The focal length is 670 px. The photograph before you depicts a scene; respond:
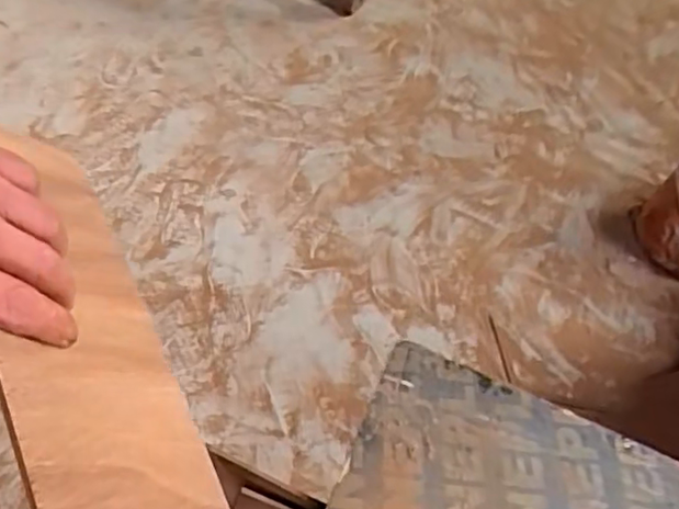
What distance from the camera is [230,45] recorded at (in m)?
1.949

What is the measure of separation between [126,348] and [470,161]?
1.652 meters

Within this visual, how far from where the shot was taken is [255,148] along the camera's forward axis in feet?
5.872

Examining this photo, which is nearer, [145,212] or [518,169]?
[145,212]

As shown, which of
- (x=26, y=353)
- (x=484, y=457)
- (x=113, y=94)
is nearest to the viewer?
(x=26, y=353)

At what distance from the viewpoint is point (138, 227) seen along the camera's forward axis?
1555mm

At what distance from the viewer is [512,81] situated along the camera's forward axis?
2.166 metres

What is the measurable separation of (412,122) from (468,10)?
1.912ft

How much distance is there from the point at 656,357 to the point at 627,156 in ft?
2.059

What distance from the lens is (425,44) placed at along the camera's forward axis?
87.77 inches

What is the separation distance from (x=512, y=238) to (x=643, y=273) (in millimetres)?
305

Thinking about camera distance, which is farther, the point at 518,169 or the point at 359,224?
the point at 518,169

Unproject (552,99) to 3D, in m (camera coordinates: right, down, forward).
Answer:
(0.592, -0.445, 2.169)

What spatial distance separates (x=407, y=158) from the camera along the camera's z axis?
1.894m

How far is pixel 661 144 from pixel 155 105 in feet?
4.637

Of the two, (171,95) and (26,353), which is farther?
(171,95)

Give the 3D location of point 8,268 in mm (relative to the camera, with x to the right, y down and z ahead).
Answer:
(-150, 5, 281)

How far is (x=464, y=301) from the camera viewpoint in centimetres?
163.7

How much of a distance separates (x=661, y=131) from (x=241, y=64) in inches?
48.04

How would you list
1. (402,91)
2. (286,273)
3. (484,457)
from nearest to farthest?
(484,457) < (286,273) < (402,91)

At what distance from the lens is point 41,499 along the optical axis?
25.6cm

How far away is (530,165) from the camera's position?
77.29 inches

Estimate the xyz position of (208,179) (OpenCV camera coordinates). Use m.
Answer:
(-0.334, -0.191, 1.681)
